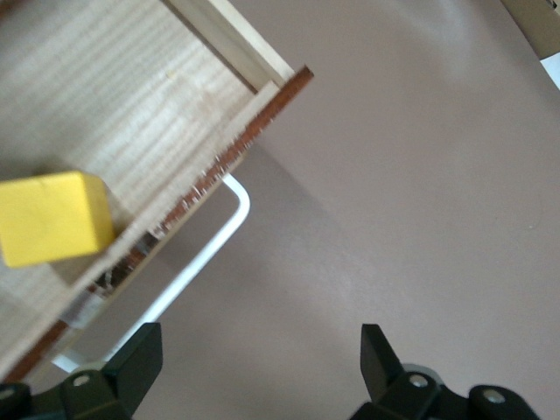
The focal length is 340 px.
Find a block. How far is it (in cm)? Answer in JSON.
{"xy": [53, 218], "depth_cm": 19.6}
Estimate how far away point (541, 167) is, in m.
0.491
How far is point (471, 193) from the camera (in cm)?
46.3
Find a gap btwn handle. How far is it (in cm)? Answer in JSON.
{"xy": [173, 262], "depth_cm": 37.5}
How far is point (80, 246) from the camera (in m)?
0.200
